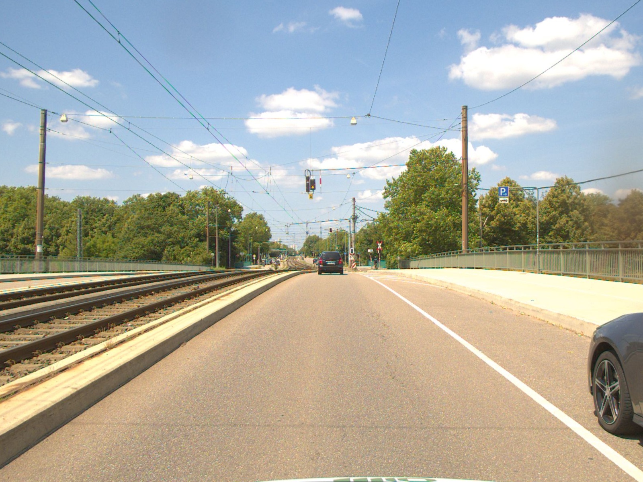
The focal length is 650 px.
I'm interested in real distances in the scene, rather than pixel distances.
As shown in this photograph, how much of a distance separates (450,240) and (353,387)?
2711 inches

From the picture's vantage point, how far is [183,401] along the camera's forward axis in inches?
240

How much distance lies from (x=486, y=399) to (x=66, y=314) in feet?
29.3

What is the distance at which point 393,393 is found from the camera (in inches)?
264

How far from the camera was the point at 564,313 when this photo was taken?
39.5ft

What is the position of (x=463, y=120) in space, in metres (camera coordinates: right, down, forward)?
(10.32, -8.36, 46.64)

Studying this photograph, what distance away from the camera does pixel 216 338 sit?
33.9 feet

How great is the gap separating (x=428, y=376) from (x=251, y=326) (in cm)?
519

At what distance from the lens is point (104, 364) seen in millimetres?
7094

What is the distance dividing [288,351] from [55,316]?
5356 mm

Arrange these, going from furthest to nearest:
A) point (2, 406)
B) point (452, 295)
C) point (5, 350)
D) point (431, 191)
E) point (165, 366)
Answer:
point (431, 191) → point (452, 295) → point (5, 350) → point (165, 366) → point (2, 406)

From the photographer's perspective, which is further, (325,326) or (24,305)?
(24,305)

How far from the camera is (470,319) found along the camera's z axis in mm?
13072

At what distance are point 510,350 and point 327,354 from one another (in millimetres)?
2653

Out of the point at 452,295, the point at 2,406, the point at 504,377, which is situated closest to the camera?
the point at 2,406

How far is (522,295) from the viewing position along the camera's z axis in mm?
16015

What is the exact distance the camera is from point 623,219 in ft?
248

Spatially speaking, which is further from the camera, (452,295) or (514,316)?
(452,295)

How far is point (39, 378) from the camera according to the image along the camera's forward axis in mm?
6337

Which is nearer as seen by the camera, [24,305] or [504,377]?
[504,377]

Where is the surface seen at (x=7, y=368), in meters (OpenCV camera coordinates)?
(-3.38, 1.31, 7.17)

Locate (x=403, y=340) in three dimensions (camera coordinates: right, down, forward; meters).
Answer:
(1.31, 1.50, 10.29)

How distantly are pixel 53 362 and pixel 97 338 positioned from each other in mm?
1889
